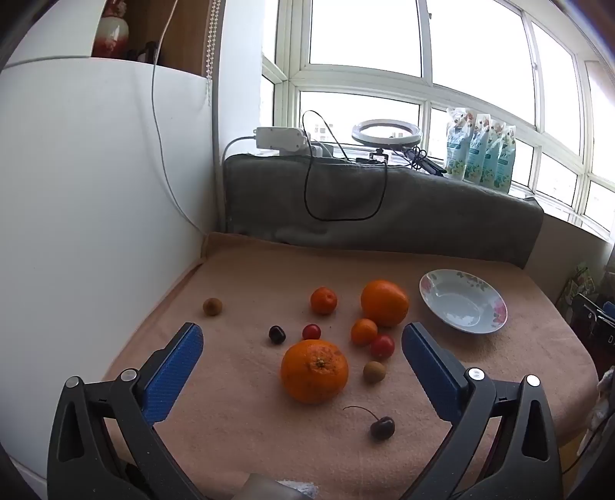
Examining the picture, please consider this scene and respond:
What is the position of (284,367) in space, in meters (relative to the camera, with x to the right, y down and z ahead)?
(-0.019, 0.117, 0.228)

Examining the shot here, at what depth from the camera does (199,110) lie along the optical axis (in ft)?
1.202

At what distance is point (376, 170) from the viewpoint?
0.438m

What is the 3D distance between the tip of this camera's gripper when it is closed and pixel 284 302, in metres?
0.251

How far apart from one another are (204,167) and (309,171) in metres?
0.220

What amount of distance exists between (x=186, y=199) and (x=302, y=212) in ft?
0.772

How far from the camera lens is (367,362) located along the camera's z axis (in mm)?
272

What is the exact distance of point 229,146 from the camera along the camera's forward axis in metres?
0.483

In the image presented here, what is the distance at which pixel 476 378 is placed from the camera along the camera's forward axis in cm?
5.8

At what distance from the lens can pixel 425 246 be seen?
47.8 cm

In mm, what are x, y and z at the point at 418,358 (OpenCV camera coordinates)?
(49, 44, 86)

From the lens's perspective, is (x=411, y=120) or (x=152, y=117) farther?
(x=411, y=120)

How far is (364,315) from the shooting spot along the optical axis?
1.153 feet

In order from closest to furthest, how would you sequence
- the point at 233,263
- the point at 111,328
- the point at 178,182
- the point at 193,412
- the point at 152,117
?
the point at 193,412
the point at 111,328
the point at 152,117
the point at 178,182
the point at 233,263

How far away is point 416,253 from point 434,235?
5.9 centimetres

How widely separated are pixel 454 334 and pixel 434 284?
0.379 feet

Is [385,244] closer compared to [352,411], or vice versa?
[352,411]

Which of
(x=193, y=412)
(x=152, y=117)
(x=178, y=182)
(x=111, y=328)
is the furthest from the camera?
(x=178, y=182)

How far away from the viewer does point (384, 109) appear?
1015 mm

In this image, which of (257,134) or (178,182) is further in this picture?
(257,134)

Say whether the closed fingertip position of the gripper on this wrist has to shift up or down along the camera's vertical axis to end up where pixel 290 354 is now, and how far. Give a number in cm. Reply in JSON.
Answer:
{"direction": "down", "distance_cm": 6.9}

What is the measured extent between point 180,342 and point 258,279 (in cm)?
34.4

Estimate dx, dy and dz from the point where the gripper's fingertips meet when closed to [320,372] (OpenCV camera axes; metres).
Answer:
(0.017, 0.080, 0.081)

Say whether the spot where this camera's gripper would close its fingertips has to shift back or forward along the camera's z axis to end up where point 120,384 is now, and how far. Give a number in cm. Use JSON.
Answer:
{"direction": "back", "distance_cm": 7.6}

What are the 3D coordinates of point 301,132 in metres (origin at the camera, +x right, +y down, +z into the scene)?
(-0.003, -0.247, 0.429)

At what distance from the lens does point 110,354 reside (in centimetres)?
22.0

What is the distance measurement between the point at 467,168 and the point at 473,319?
490mm
